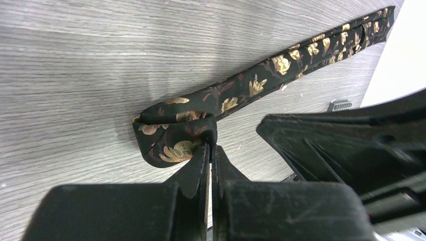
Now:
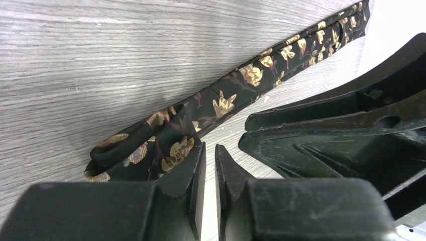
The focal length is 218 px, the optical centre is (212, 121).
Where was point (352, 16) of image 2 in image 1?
[376, 22]
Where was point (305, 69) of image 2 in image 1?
[325, 66]
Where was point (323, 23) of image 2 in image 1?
[347, 26]
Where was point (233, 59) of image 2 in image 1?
[262, 46]
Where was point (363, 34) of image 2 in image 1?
[384, 40]
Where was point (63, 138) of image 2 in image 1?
[128, 89]
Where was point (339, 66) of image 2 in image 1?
[355, 68]
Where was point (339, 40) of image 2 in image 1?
[360, 43]
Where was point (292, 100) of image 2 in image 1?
[306, 93]
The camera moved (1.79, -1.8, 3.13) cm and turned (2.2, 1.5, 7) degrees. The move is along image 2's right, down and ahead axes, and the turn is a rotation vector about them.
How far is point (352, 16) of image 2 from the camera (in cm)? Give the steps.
Match in image 1: (376, 22)
Lens distortion: small
Corrected for the turn = (376, 22) rotated by (-2.2, -1.5, -7) degrees = (352, 16)
Shift in x = 352 - 352 = 0 px, too small to triangulate
Depth ≈ 43.5 cm
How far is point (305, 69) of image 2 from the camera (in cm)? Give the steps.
Match in image 1: (325, 66)
Lens distortion: small
Corrected for the turn = (325, 66) rotated by (-2.2, -1.5, -7) degrees = (310, 63)
Shift in y = 63 - 69 = -6 px, too small to triangulate
Depth ≈ 32.9 cm
